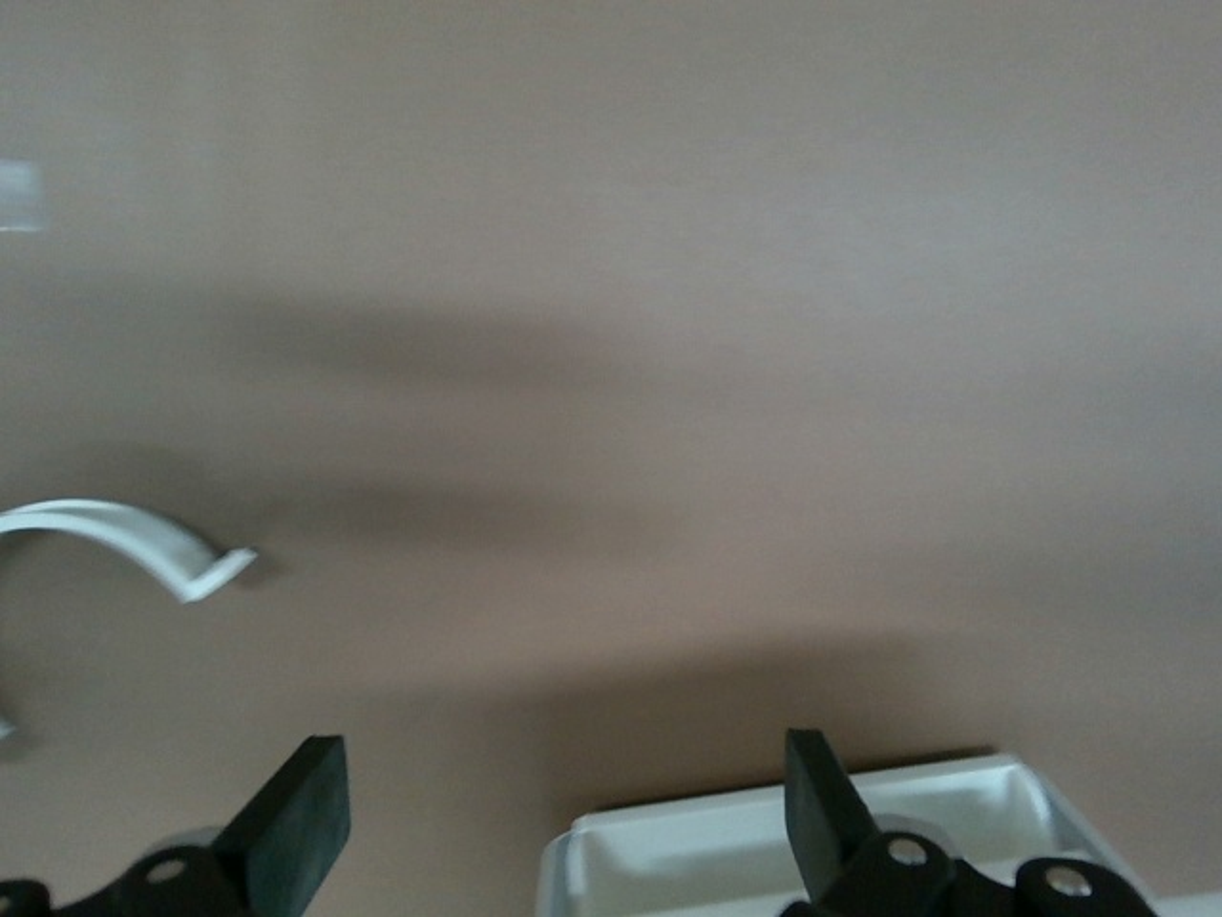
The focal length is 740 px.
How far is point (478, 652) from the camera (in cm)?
39.7
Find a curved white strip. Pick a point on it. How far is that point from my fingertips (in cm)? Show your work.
Where the fingertips would meet: at (570, 746), depth ≈ 16.4 cm
Curved white strip: at (134, 533), depth ≈ 36.0 cm
Forward = object depth - fingertip depth = 36.0 - 16.4 = 19.6 cm
Right of the fingertips ≈ -22.7 cm
Down from the fingertips ≈ -2.9 cm
Distance = √(forward² + right² + down²) = √(19.6² + (-22.7)² + (-2.9)²) = 30.1 cm
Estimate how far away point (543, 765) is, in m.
0.415
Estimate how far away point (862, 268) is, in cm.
35.6
